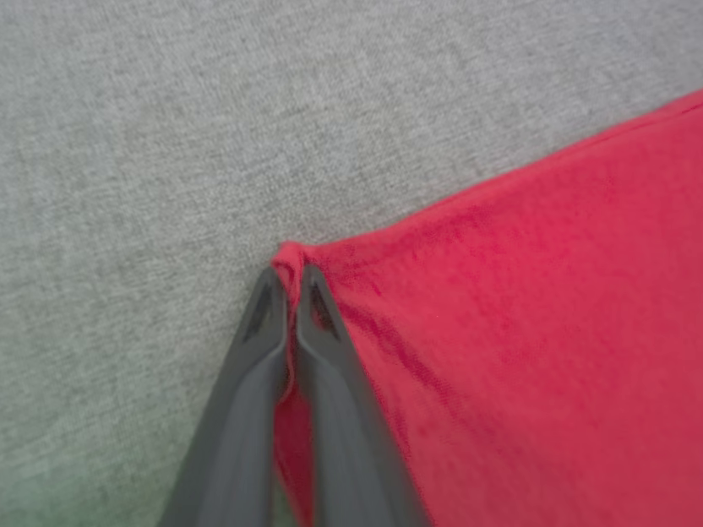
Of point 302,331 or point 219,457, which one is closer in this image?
point 219,457

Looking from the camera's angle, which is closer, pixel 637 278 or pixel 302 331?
pixel 302 331

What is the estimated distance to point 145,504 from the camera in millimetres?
74

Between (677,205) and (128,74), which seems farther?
(677,205)

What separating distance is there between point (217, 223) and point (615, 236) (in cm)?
9.6

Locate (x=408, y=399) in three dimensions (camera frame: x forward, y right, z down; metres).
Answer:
(0.089, 0.012, 0.029)

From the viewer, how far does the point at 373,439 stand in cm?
6.5

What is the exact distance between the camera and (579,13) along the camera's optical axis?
124 millimetres

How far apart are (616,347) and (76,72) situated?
5.61 inches

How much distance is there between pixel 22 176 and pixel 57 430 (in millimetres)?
55

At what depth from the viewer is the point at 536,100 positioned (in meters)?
0.112

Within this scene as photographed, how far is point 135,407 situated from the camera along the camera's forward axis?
7.7 cm

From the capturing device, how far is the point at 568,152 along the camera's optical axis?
4.35 inches

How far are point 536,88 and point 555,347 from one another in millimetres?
67

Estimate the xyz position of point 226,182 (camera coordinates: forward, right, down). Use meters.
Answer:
(0.091, -0.028, -0.018)

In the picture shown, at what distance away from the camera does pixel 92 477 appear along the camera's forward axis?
0.240 feet

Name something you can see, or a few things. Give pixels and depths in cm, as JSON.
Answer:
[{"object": "faint green tinge", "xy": [41, 524], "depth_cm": 7.0}]

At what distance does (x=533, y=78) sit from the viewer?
0.114 metres
